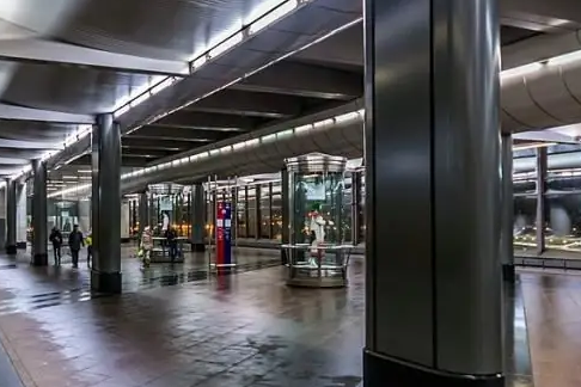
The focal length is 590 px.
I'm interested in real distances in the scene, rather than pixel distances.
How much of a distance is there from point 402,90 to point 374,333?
79.1 inches

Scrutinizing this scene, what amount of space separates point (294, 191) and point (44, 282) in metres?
7.19

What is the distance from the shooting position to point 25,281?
15.4 meters

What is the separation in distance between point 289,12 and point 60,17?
299 centimetres

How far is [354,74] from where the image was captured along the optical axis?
42.7ft

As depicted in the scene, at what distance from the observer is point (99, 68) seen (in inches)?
344

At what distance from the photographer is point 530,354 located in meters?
7.50

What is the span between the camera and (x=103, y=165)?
12975 mm

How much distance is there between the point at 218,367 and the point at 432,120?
3.38 meters

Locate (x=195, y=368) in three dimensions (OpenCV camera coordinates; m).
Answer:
(-1.02, 1.88, 6.17)

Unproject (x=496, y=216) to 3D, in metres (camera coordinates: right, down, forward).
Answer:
(1.45, 0.18, 4.71)

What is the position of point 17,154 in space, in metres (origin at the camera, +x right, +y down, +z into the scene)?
(-10.75, -1.56, 21.74)

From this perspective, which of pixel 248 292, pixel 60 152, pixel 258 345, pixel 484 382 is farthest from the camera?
pixel 60 152

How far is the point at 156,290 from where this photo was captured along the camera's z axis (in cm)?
1321

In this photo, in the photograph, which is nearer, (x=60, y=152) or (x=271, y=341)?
(x=271, y=341)

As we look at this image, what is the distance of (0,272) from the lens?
18.3 m

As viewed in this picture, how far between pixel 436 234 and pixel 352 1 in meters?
3.24

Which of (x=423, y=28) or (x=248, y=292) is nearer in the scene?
(x=423, y=28)

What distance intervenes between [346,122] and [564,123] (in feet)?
14.5

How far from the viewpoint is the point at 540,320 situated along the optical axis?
10097 millimetres

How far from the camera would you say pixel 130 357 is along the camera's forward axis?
6.52 m

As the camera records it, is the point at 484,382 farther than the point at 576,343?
No

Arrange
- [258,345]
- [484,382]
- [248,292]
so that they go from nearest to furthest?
[484,382] < [258,345] < [248,292]
